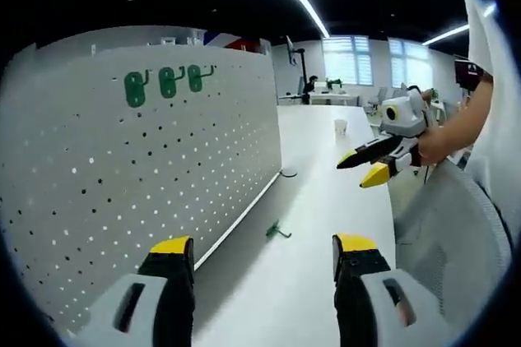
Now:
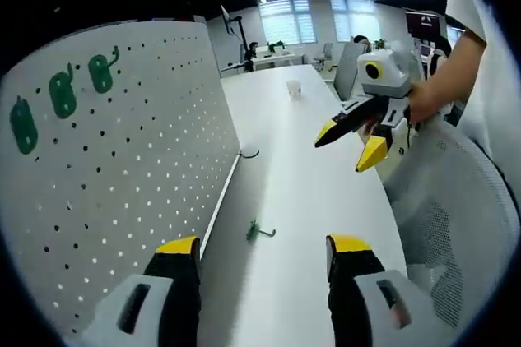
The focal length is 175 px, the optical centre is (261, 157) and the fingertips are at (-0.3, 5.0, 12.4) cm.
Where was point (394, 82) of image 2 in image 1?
[406, 124]
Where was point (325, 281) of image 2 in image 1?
[331, 281]
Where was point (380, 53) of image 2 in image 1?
[399, 99]
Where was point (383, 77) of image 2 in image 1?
[398, 119]
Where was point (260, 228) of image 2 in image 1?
[280, 229]
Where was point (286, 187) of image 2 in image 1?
[311, 205]
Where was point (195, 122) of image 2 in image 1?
[245, 137]
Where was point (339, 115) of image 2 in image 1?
[361, 147]
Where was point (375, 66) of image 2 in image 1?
[393, 109]
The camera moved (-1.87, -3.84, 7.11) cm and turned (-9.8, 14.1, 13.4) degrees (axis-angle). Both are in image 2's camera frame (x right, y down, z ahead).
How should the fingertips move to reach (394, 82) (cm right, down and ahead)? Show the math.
Match in image 1: (406, 124)
Lens distortion: noticeable, but triangulation still works here
With the camera's turn undone = (406, 124) rotated by (9.8, -14.1, -13.4) degrees = (338, 73)
Disparity in x = 338 - 394 = -56 px
Pixels from centre = 338 - 261 = 77 px
Depth = (focal length · move right - pixels from centre · move ahead) / disparity = (175 · (-1.87) - 77 · 7.11) / (-56) = (-327.25 - 547.47) / (-56) = -874.72 / (-56) = 15.6 cm
Right of the camera ≈ 16.7 cm
Down from the camera ≈ -9.4 cm
Offset = (right, down, depth) - fingertips = (16.7, -9.4, 15.6) - (-0.3, 5.0, 12.4) = (17.0, -14.4, 3.2) cm
Between the fingers? no
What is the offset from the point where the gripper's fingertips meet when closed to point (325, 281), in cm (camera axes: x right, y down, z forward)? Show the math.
Match in image 1: (331, 281)
Lens distortion: too large to triangulate
Depth ≈ 19.4 cm
Right of the camera ≈ 9.3 cm
Down from the camera ≈ 18.2 cm
Offset = (right, down, depth) - fingertips = (9.3, 18.2, 19.4) - (-0.3, 5.0, 12.4) = (9.6, 13.2, 7.0) cm
Between the fingers? no
